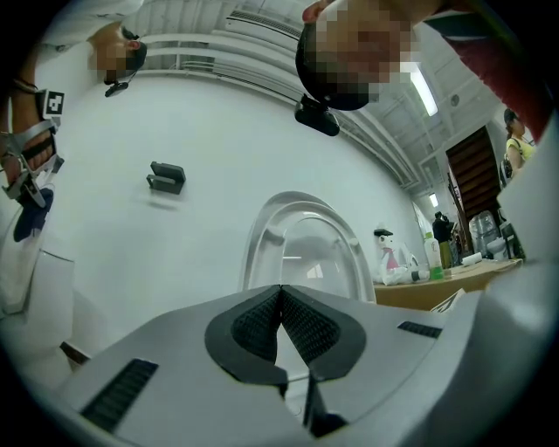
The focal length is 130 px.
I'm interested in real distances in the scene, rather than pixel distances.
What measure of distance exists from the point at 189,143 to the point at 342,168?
146.1 centimetres

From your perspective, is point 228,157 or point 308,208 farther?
point 228,157

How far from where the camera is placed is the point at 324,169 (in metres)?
1.17

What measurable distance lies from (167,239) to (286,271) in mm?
549

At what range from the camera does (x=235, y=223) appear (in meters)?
0.65

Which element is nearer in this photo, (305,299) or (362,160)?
(305,299)

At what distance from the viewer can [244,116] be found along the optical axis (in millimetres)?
1001

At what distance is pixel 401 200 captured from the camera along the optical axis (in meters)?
2.18

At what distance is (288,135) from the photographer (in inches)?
45.14

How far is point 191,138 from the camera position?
0.71m

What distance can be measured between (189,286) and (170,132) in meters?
1.00

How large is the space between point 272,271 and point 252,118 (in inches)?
52.93

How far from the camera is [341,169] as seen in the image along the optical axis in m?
1.33

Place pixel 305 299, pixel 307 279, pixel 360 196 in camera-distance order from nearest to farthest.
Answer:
1. pixel 305 299
2. pixel 307 279
3. pixel 360 196

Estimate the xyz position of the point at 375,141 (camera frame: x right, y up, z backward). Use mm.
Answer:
(1700, 1425, -1822)

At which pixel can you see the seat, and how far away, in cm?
[259,241], 28.8 cm

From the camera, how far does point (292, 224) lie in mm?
347

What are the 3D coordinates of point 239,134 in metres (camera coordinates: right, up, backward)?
(-0.307, 0.674, -0.888)
